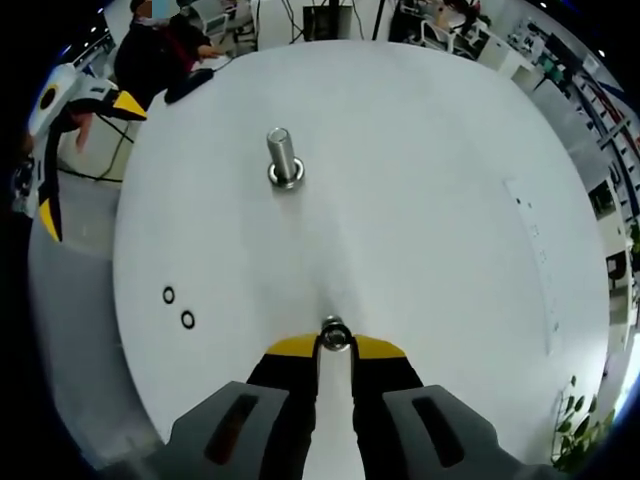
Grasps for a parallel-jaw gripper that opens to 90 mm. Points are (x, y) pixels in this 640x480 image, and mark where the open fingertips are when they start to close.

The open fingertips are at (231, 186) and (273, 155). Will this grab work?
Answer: No

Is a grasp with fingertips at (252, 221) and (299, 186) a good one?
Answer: No

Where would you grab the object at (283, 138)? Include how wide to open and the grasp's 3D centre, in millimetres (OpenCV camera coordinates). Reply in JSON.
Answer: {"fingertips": [[261, 165], [306, 153]], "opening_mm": 41, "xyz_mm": [-38, -74, 172]}

